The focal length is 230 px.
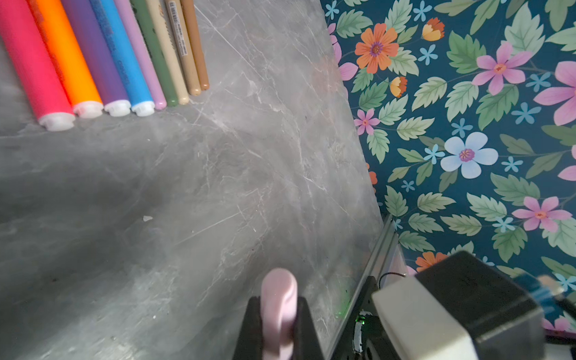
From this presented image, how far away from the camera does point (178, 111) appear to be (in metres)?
0.19

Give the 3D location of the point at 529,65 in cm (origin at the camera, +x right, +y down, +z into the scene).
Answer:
(40.3, -17.9, 39.7)

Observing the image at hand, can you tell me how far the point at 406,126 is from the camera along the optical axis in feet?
1.71

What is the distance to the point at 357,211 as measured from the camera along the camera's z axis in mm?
436

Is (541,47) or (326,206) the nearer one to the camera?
(326,206)

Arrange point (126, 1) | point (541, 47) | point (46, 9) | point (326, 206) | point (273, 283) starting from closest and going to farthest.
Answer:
point (273, 283) < point (46, 9) < point (126, 1) < point (326, 206) < point (541, 47)

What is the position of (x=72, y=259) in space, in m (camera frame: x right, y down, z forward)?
(-0.120, 0.042, 0.122)

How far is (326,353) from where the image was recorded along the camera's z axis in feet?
0.94

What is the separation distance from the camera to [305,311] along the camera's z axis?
0.273 ft

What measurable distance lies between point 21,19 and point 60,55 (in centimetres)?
2.1

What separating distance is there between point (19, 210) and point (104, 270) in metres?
0.05

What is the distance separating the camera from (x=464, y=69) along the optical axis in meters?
0.44

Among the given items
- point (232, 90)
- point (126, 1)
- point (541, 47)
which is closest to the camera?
point (126, 1)

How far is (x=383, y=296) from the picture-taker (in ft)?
0.32

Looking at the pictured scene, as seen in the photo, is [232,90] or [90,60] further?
[232,90]

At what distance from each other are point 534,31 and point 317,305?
1.727 ft

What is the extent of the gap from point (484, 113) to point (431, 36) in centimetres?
17.2

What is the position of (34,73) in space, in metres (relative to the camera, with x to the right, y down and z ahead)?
(-0.133, -0.053, 0.115)

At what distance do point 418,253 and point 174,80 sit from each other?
0.64 metres

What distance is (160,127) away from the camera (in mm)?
173

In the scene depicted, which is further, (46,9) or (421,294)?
(46,9)

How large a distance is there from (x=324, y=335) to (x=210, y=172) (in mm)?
240

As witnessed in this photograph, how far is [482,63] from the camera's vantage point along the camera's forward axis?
426mm
